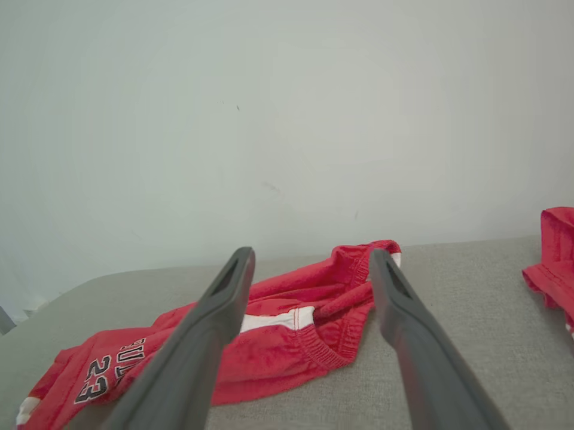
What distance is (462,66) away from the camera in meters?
0.421

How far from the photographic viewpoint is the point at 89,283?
0.610 m

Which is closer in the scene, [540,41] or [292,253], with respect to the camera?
[540,41]

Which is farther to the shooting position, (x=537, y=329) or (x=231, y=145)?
(x=231, y=145)

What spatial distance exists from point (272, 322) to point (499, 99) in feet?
1.543

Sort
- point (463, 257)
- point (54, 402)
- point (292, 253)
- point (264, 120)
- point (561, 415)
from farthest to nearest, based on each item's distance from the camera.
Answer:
point (292, 253)
point (264, 120)
point (463, 257)
point (54, 402)
point (561, 415)

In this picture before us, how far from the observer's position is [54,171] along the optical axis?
0.784 meters

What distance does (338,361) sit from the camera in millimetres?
232

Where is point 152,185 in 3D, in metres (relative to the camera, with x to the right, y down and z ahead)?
(-0.307, -0.067, 0.704)

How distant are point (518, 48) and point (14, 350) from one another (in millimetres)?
845

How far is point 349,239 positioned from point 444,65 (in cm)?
35.1

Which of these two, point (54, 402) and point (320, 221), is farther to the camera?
point (320, 221)

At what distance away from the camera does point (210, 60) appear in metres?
0.541

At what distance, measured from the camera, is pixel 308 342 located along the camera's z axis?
0.753 ft

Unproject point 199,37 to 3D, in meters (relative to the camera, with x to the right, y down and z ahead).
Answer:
(-0.155, -0.316, 0.532)

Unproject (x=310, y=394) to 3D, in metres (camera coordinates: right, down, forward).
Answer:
(0.018, 0.141, 0.229)

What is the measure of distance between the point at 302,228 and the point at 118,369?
1.404ft

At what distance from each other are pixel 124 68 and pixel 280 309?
59.5 cm

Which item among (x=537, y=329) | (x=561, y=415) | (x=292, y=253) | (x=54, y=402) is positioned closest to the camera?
(x=561, y=415)

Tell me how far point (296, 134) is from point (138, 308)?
0.379 m

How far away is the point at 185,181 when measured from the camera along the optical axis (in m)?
0.670

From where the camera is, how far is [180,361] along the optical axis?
68 millimetres

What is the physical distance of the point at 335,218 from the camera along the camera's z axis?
0.597 metres
